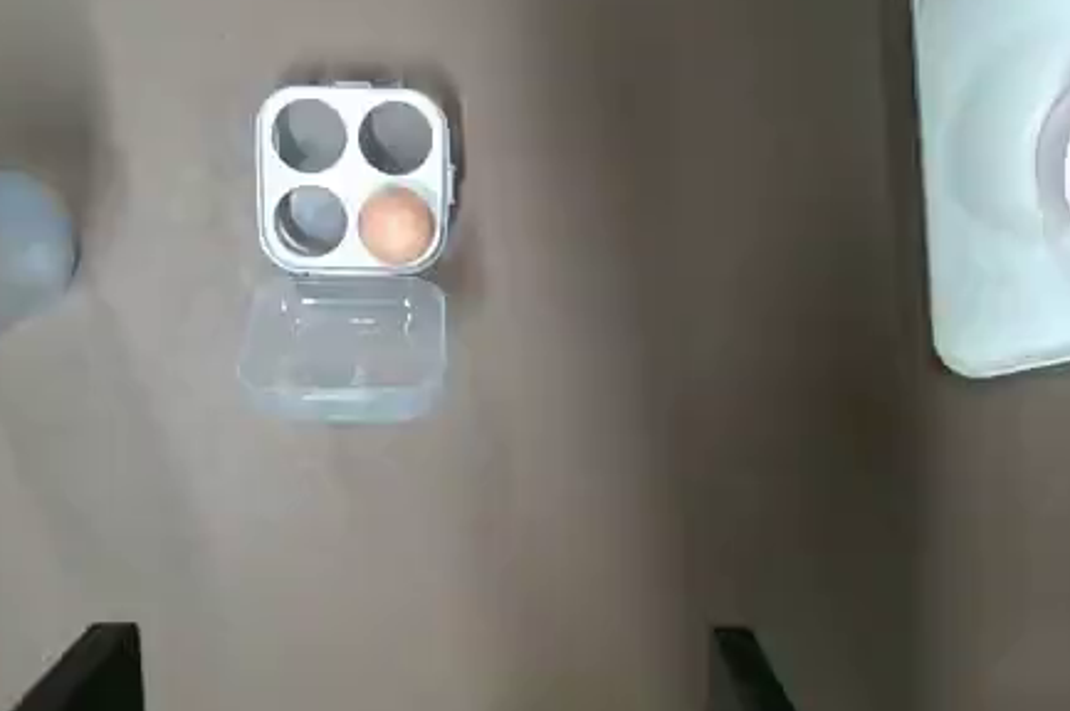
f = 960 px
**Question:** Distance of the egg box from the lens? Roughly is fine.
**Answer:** About 529 millimetres

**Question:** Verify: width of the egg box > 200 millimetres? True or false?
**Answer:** False

